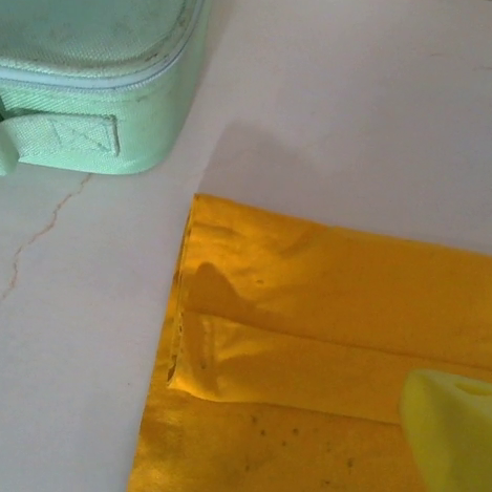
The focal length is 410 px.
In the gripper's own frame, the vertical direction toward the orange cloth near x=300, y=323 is down.
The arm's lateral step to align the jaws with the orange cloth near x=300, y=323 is 60 millimetres to the right.
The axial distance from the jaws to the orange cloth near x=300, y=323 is 112 millimetres.
